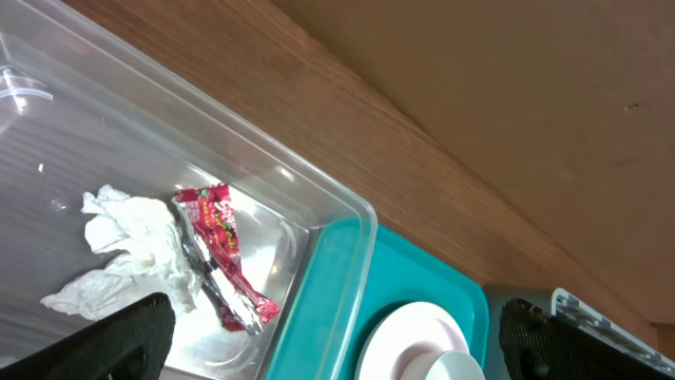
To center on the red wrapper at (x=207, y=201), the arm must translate left.
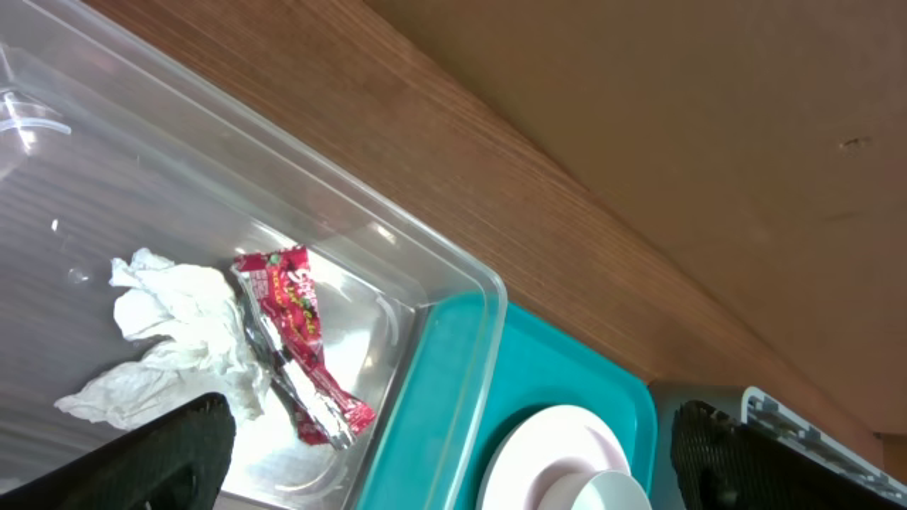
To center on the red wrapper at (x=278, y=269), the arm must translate left.
